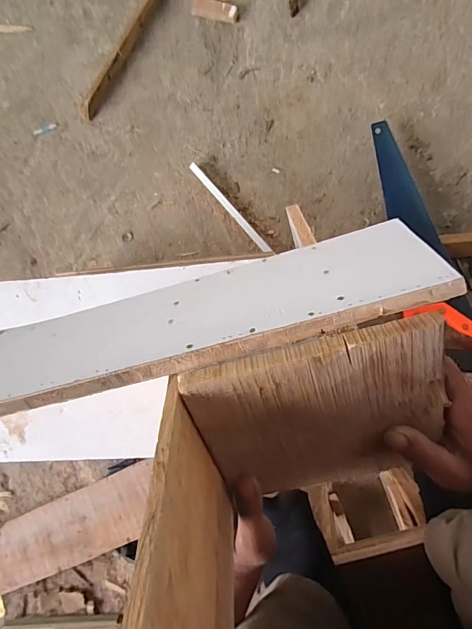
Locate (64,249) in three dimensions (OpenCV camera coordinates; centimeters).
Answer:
(-32.8, -12.6, 78.0)

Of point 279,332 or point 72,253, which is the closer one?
point 279,332

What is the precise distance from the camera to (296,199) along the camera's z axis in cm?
70.4

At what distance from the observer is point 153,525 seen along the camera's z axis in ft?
0.670

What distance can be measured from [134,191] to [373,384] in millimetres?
621

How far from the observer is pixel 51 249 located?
786 millimetres

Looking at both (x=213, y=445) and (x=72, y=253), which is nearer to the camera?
(x=213, y=445)

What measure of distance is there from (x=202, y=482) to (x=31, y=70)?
2.815 feet

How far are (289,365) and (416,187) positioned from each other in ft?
1.682

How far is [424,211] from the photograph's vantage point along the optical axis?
2.118 feet

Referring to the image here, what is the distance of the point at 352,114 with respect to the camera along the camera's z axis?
690 mm

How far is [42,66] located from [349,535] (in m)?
1.003

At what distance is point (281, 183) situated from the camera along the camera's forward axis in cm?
71.1

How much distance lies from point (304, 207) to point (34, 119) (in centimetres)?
55.7

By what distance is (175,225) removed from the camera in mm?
746

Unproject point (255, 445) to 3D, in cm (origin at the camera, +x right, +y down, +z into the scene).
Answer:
(1.6, 10.1, 31.4)

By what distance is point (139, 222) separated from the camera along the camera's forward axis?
75.5cm

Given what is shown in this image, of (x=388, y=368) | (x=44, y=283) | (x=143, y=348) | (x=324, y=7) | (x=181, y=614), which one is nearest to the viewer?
(x=181, y=614)

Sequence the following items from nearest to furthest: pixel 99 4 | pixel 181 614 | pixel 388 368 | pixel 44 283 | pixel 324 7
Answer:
pixel 181 614 < pixel 388 368 < pixel 44 283 < pixel 324 7 < pixel 99 4

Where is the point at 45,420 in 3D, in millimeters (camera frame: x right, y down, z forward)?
(-233, 129, 499)

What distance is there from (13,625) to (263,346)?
0.897 meters

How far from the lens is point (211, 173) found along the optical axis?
2.401 ft

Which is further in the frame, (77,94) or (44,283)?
(77,94)
